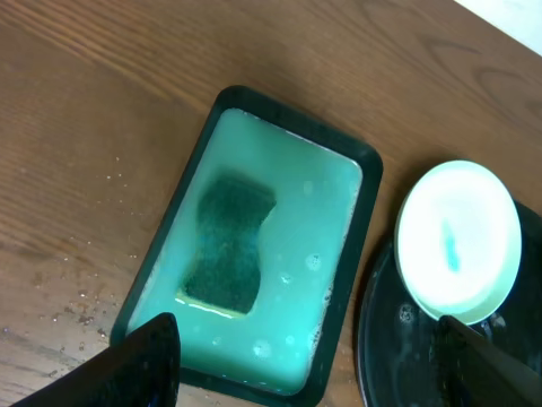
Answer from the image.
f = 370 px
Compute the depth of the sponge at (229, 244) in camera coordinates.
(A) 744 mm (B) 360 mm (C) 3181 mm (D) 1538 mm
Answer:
(B) 360 mm
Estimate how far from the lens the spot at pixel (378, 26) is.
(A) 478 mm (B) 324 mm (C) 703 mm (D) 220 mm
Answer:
(A) 478 mm
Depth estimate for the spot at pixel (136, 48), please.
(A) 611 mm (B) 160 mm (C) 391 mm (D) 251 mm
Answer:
(C) 391 mm
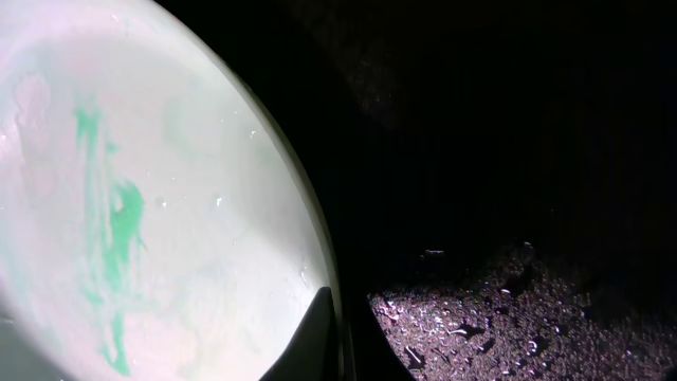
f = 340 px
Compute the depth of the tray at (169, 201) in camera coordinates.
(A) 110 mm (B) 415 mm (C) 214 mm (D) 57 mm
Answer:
(A) 110 mm
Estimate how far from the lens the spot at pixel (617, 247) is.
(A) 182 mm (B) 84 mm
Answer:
(B) 84 mm
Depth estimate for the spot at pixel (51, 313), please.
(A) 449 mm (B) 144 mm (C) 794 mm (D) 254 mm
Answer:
(B) 144 mm
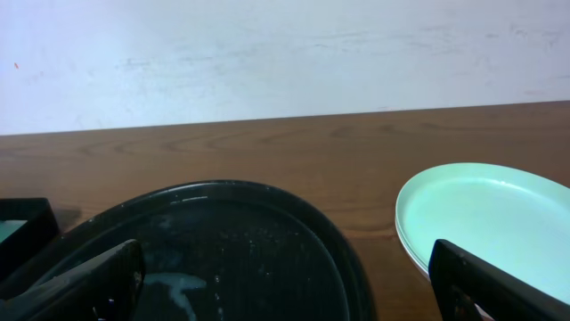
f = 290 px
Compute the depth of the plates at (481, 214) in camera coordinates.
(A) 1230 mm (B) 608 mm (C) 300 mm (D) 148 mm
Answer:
(C) 300 mm
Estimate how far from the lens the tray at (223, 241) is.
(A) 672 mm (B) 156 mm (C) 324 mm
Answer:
(C) 324 mm
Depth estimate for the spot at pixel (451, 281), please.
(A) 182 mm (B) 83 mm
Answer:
(B) 83 mm
